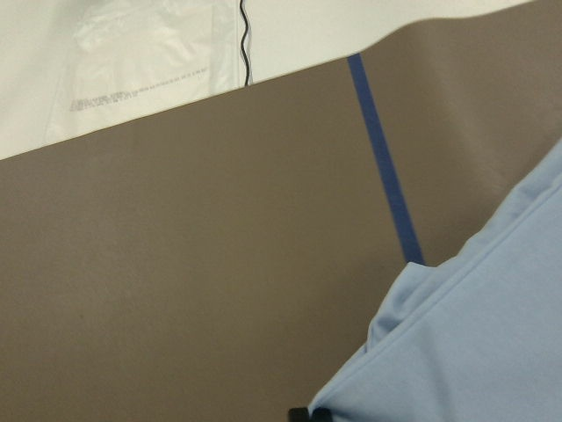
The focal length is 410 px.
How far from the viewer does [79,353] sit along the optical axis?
266mm

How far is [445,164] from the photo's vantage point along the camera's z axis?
255mm

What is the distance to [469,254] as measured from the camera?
0.208 m

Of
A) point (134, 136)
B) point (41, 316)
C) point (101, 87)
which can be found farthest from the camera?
point (101, 87)

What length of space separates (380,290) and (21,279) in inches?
10.44

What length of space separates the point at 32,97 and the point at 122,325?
508 mm

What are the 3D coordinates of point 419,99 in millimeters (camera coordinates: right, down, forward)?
(95, -79, 283)

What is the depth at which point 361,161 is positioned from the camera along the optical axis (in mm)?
274

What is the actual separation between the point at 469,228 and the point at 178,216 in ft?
0.629

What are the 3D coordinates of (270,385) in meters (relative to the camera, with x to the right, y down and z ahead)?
(-0.006, 0.094, 0.224)

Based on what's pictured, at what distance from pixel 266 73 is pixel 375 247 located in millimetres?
321

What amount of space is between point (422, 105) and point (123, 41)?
504mm

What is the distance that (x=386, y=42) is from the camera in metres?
0.313

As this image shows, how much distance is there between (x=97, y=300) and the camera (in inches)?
11.06

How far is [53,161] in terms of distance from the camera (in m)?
0.362

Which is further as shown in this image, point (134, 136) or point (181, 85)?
point (181, 85)

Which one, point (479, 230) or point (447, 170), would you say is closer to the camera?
point (479, 230)

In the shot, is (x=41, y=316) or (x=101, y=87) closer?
(x=41, y=316)

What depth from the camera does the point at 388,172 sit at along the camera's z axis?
0.865 feet

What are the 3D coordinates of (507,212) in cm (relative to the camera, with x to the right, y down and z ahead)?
(12.0, -0.1, 21.7)

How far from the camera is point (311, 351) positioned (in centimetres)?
22.6

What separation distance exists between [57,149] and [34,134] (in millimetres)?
253

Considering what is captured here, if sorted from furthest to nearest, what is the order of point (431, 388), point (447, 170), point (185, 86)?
1. point (185, 86)
2. point (447, 170)
3. point (431, 388)
